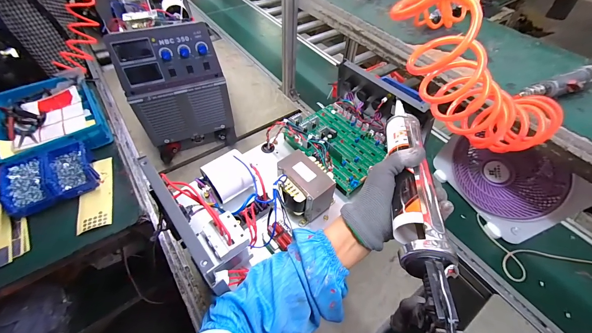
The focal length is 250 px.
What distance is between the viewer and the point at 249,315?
0.276m

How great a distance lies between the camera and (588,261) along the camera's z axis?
2.269 ft

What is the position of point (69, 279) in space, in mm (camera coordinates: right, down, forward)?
(-825, 410, 920)

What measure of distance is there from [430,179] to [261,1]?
2073mm

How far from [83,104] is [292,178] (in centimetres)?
91.1

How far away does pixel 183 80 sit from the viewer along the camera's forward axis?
67.9cm

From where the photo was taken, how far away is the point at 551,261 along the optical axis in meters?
0.683

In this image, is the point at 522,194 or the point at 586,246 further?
the point at 586,246

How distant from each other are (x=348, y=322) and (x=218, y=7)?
1980 millimetres

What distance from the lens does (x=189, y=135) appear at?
826 mm

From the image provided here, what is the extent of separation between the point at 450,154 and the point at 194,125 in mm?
820

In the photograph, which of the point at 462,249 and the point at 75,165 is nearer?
the point at 462,249

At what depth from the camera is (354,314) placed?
604 millimetres

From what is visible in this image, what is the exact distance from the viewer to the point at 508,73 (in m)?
0.522

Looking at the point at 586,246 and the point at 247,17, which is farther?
the point at 247,17

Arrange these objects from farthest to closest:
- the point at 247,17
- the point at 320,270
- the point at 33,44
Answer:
the point at 247,17 > the point at 33,44 > the point at 320,270

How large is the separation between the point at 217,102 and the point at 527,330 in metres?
0.994

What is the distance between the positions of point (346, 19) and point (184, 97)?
0.499 metres

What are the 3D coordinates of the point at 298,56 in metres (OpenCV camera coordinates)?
(0.015, -0.558, 1.281)

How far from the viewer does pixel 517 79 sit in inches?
19.89

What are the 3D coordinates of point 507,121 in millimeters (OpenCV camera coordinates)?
(284, -61, 337)

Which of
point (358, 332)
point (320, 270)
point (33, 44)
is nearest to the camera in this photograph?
point (320, 270)

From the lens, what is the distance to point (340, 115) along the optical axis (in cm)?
61.3
